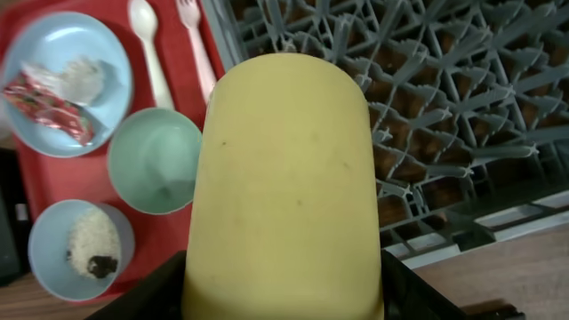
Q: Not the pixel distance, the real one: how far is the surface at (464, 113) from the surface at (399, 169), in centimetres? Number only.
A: 8.7
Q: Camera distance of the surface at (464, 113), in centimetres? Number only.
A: 30.0
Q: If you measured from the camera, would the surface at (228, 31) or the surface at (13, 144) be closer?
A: surface at (228, 31)
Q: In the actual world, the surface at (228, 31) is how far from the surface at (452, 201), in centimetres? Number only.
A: 30.0
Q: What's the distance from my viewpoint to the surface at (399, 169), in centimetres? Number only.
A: 32.4
